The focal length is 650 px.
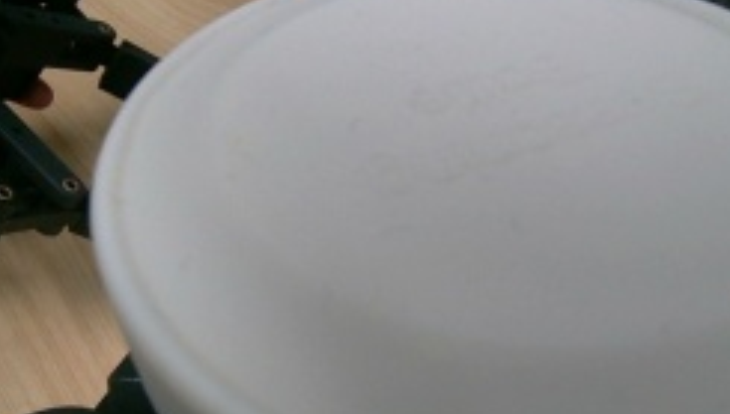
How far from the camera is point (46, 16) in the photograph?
22.1 cm

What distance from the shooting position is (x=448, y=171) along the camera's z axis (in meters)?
0.07

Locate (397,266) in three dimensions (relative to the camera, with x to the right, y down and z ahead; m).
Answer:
(0.003, 0.005, 0.059)

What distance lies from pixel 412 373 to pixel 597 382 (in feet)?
0.05

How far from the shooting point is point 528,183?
6.5cm

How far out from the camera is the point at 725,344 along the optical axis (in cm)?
5.3

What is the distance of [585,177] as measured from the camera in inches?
2.59

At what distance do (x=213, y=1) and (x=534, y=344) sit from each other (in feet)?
1.12

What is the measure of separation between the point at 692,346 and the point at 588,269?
11mm

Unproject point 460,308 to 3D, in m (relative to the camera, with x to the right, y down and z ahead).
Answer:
(0.008, 0.009, 0.056)

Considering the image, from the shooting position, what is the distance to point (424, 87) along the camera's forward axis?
0.08 meters

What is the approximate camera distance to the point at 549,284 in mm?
57

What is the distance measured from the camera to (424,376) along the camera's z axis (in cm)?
5.2

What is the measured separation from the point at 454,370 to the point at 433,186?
0.067 ft

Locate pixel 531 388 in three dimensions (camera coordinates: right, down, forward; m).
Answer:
(0.013, 0.015, 0.051)

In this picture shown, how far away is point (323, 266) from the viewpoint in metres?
0.06
